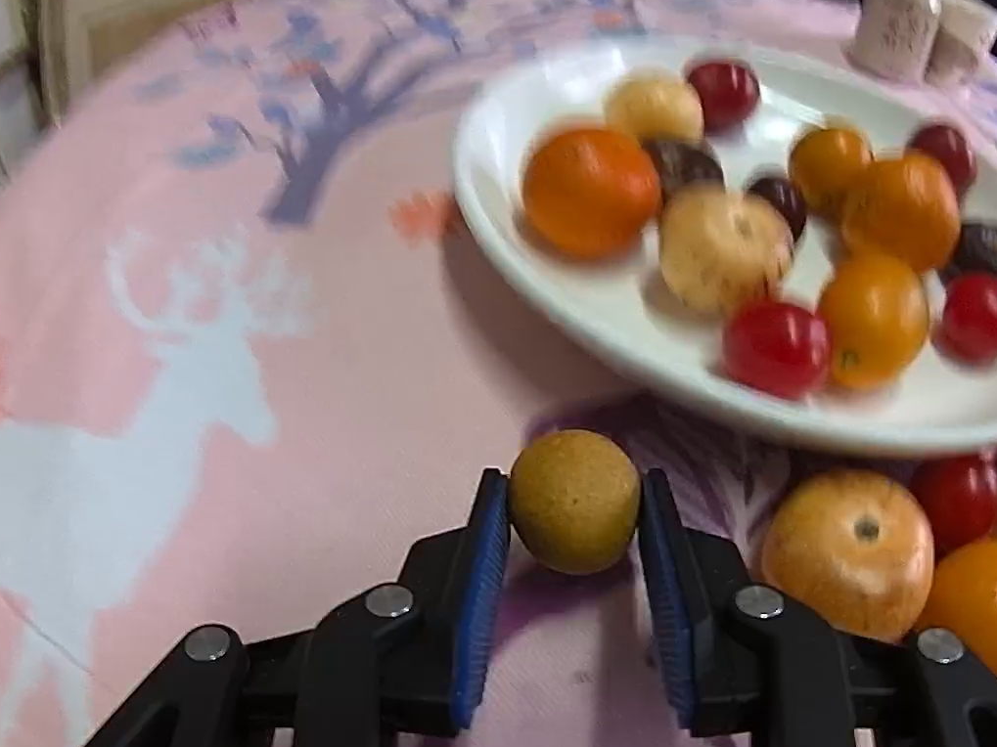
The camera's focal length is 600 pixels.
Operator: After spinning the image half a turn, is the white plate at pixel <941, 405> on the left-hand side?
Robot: yes
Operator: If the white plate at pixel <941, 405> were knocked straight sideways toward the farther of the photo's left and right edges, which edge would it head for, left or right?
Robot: left
